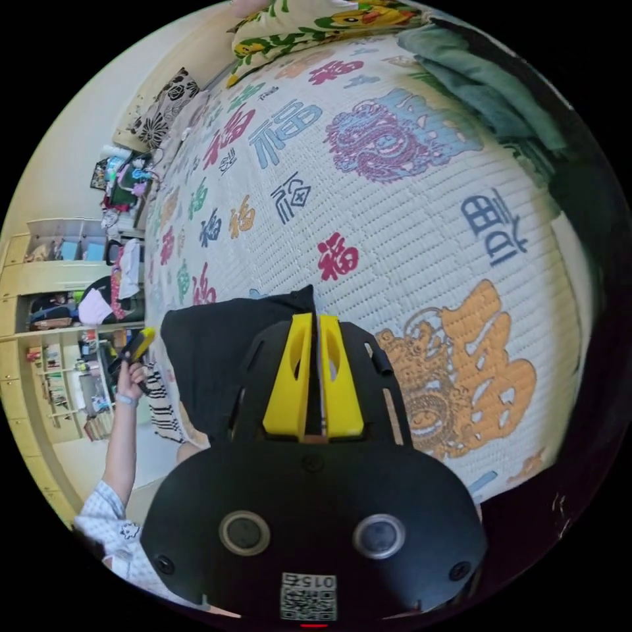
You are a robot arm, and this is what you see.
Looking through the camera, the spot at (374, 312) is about 156 mm away.
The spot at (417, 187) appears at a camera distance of 126 mm.
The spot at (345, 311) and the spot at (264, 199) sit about 188 mm from each other.
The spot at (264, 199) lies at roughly 212 mm from the camera.
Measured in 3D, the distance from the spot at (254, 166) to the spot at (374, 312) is 285 mm.
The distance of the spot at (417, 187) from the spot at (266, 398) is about 196 mm.
